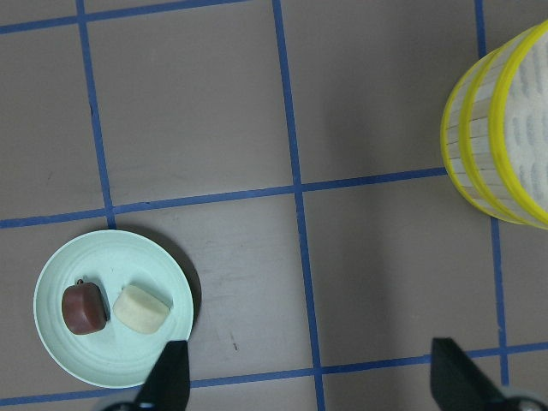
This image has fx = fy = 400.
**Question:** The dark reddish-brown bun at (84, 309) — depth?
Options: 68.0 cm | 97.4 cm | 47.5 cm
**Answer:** 47.5 cm

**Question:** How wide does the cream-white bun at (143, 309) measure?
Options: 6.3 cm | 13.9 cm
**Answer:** 6.3 cm

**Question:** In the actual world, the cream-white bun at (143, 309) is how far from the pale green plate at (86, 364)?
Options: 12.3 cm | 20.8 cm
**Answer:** 12.3 cm

